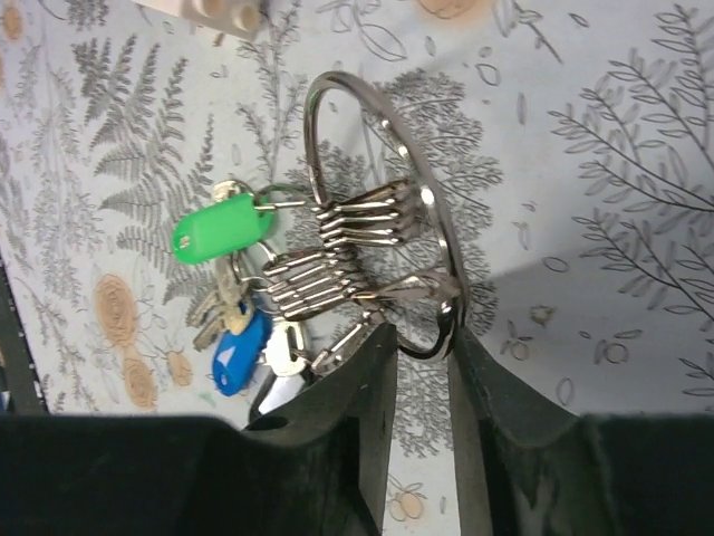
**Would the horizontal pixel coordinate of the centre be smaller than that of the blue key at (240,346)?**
No

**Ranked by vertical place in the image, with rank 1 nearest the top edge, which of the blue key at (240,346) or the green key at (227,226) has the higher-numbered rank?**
The blue key

